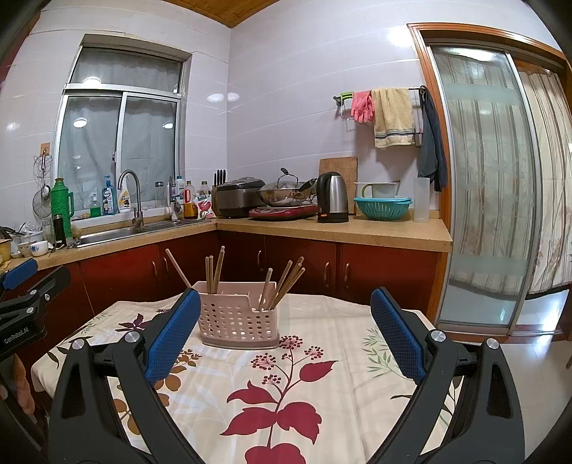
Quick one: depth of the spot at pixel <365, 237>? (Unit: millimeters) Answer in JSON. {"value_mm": 720}
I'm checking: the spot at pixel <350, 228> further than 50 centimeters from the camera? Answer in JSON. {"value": true}
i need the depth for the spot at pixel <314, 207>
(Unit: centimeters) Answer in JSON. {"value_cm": 124.7}
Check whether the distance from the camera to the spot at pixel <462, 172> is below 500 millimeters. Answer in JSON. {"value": false}
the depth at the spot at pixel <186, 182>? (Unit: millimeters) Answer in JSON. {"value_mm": 1450}
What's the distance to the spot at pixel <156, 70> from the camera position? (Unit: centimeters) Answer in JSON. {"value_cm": 134.3}
